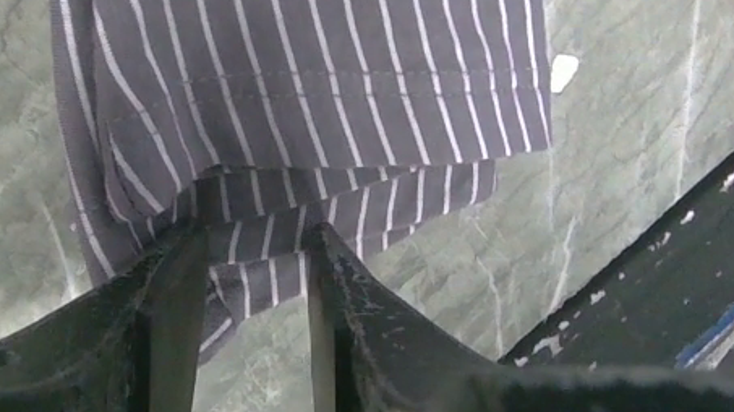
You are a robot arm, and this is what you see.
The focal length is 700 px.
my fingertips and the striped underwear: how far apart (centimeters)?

~4 centimetres

